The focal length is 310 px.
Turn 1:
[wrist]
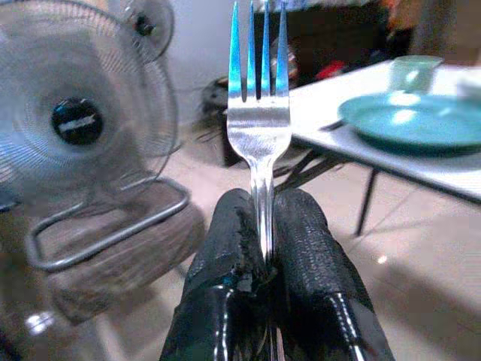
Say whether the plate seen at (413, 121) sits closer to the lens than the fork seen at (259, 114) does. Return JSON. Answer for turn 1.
{"value": false}

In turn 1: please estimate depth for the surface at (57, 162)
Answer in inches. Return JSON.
{"value_in": 24.2}

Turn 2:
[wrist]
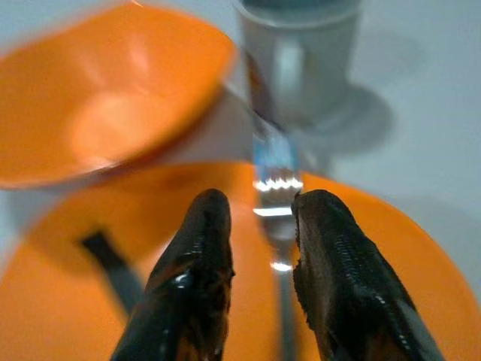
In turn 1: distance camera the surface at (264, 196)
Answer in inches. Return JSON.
{"value_in": 3.8}

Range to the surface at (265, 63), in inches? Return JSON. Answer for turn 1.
{"value_in": 5.0}

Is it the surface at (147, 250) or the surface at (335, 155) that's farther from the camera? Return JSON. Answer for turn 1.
{"value": "surface at (147, 250)"}

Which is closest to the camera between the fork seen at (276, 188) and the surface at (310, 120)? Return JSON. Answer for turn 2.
{"value": "fork seen at (276, 188)"}

